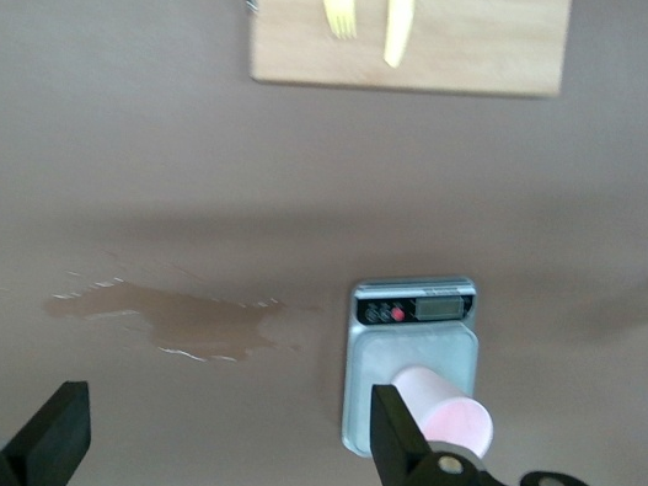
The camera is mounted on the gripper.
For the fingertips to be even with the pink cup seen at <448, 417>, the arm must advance 25.6 centimeters.
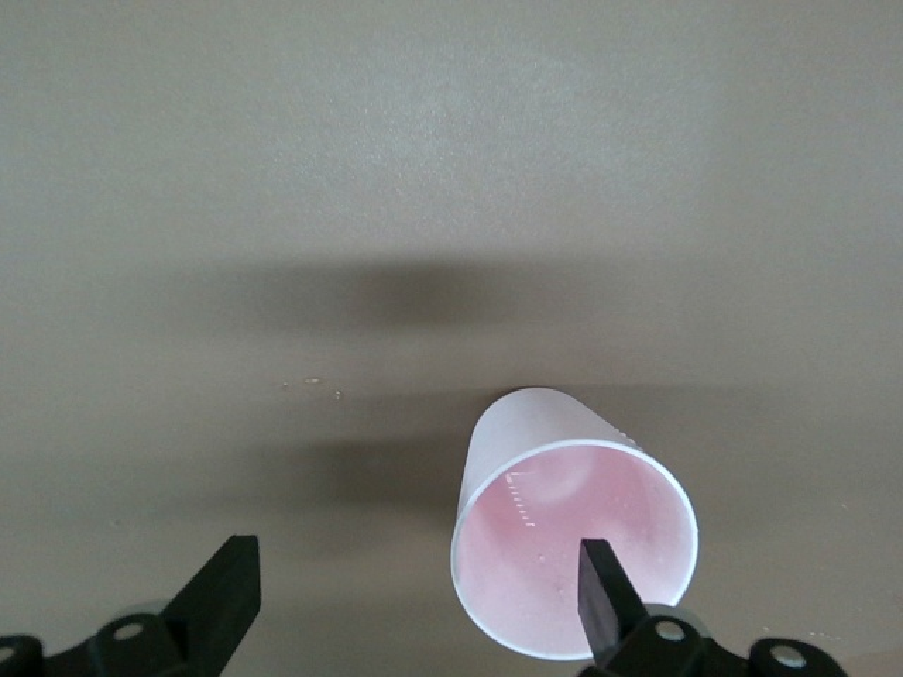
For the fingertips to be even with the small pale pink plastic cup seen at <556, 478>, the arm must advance 7.6 centimeters.
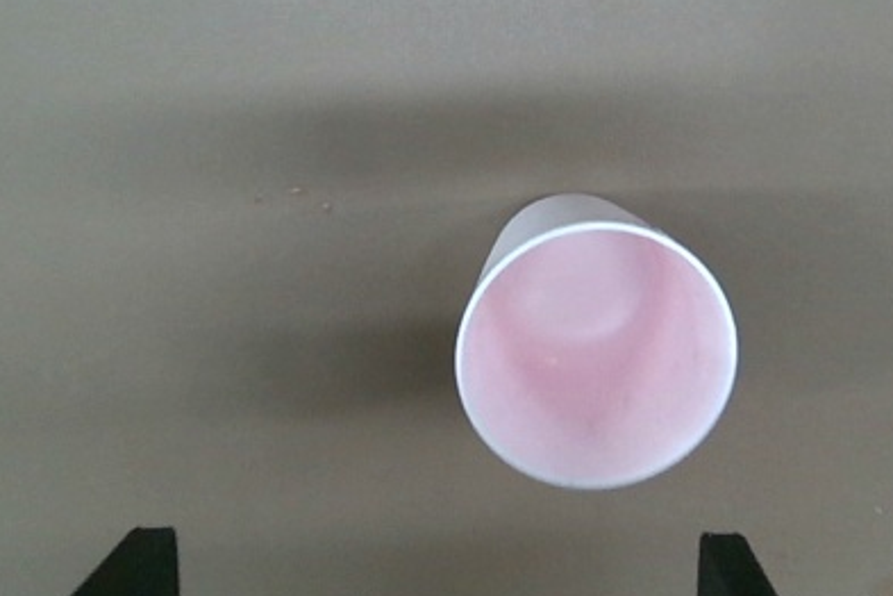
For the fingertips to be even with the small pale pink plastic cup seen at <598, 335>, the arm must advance 15.4 centimeters.
